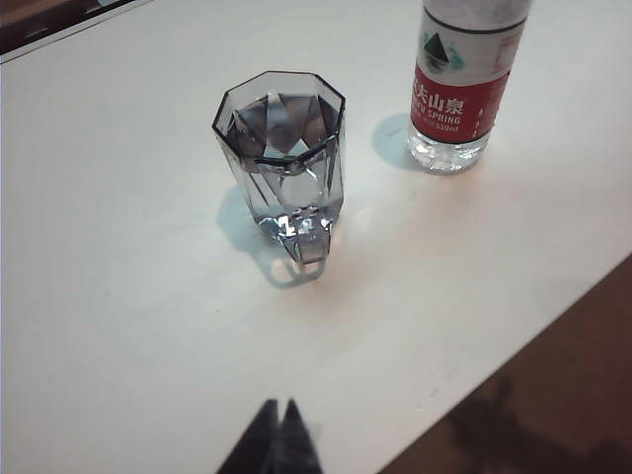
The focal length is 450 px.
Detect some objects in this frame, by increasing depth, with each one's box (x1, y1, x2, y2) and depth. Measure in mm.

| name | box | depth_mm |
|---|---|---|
| plastic water bottle | [408, 0, 530, 174] | 271 |
| clear drinking glass | [212, 71, 345, 264] | 317 |

